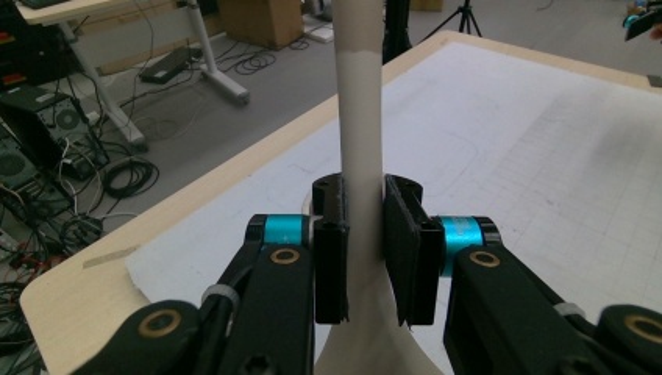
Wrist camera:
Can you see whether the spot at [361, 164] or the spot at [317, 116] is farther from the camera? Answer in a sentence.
Of the spot at [361, 164] and the spot at [317, 116], the one farther from the camera is the spot at [317, 116].
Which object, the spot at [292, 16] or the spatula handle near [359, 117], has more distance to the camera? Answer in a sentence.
Of the spot at [292, 16] and the spatula handle near [359, 117], the one sitting further away is the spot at [292, 16].
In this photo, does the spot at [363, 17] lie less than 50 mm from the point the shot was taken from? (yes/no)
no
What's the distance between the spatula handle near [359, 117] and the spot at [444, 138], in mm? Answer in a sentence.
The spot at [444, 138] lies at a distance from the spatula handle near [359, 117] of about 473 mm.
